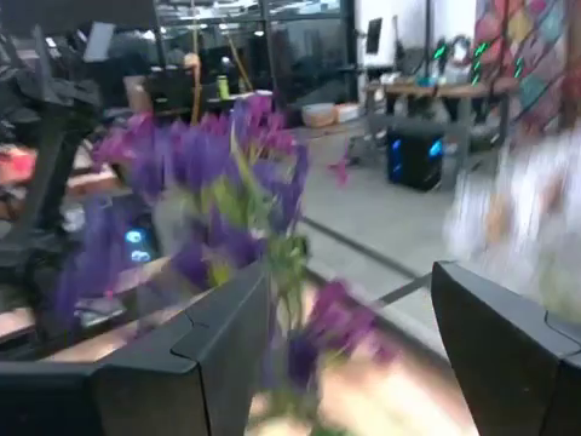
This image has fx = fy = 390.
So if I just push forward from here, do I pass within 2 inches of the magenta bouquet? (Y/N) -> N
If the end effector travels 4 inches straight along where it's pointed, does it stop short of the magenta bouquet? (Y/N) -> Y
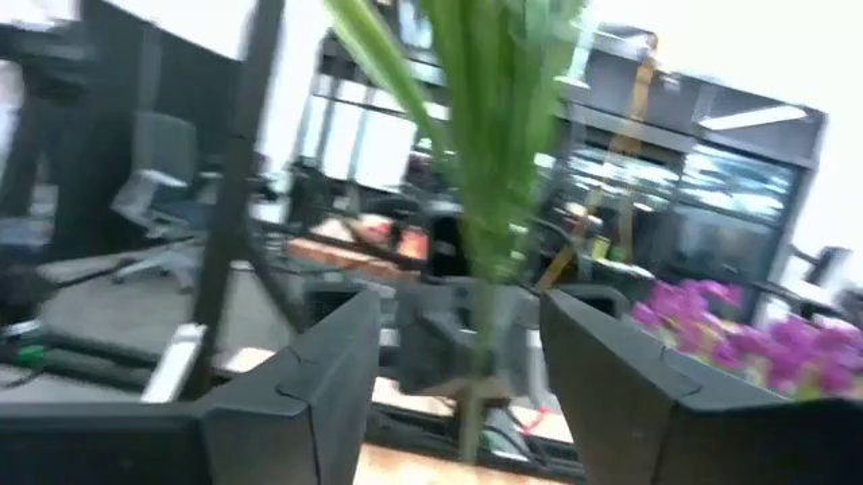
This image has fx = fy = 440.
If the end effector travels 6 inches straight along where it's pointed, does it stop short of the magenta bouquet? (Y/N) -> Y
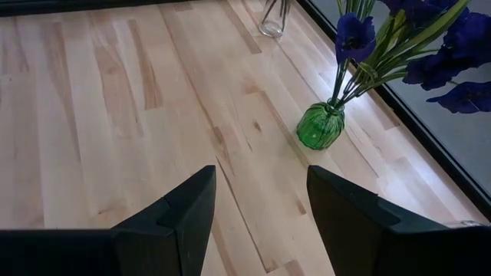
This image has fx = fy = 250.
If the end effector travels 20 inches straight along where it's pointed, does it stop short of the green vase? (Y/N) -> N
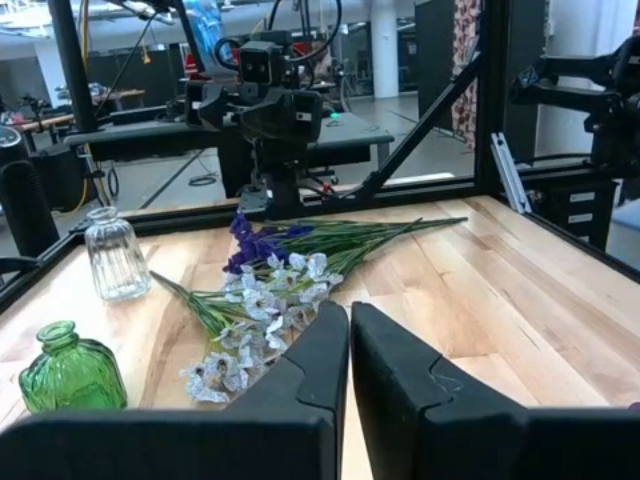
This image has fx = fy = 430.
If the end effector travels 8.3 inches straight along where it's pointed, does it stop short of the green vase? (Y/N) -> N
